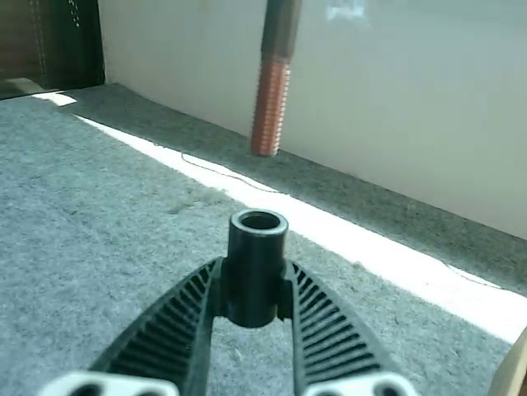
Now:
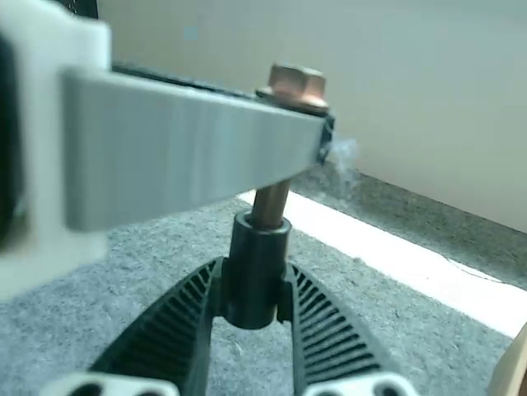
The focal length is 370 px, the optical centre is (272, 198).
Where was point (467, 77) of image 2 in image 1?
[465, 85]
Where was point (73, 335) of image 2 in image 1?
[73, 340]
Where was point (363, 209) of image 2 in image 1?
[362, 214]
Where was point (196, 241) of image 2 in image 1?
[196, 246]
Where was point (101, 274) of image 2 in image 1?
[101, 279]
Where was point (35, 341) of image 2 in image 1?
[36, 346]
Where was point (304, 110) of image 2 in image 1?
moved
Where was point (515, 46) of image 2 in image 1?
[512, 54]
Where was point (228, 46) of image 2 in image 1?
[229, 53]
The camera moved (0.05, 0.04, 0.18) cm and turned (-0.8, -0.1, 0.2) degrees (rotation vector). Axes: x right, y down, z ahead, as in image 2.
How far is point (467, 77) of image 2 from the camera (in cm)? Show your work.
Match in image 1: (465, 85)
Lens distortion: small
Corrected for the turn = (465, 85) rotated by (0.8, 0.1, -0.2) degrees = (466, 79)
Disparity in y = 79 - 77 = 2 px, too small to triangulate
Estimated depth ≈ 39.3 cm
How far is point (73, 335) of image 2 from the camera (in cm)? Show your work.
Match in image 1: (73, 340)
Lens distortion: small
Corrected for the turn = (73, 340) rotated by (0.8, 0.1, -0.2) degrees = (75, 335)
Disparity in x = 75 - 73 = 2 px, too small to triangulate
Estimated depth ≈ 24.5 cm
